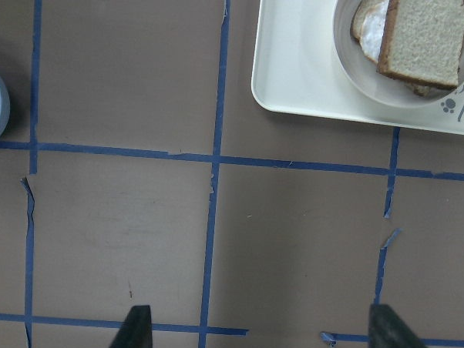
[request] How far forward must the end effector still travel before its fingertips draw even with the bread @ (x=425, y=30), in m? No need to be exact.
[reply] about 0.30 m
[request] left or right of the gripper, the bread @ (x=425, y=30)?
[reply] right
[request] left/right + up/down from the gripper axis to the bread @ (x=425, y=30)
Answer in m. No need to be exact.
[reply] right: 0.22 m and up: 0.21 m
